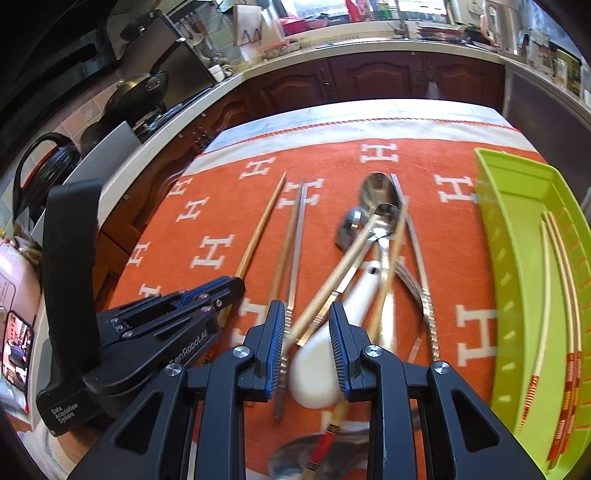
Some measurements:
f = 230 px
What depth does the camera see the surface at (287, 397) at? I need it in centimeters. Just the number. 13.8
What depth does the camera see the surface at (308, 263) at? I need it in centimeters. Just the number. 19.9
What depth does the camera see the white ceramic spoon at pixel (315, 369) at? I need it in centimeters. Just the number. 13.2
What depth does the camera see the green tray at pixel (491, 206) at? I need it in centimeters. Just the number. 14.1
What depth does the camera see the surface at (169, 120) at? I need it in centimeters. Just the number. 50.5
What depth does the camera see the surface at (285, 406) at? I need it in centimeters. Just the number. 13.4
